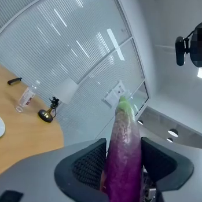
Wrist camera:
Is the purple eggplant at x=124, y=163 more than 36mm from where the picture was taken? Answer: yes
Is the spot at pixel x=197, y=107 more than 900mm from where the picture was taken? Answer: yes
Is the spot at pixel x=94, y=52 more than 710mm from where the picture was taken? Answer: yes
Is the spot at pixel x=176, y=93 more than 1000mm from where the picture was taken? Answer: yes
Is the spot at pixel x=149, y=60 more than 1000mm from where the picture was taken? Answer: yes
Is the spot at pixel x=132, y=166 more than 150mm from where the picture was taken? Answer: no
